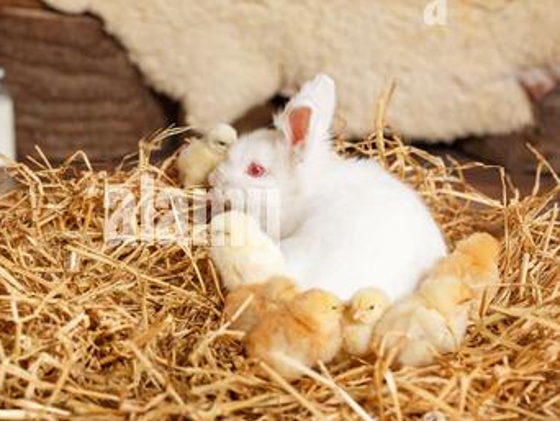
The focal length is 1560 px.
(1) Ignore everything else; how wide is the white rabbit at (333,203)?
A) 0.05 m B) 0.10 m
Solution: B)
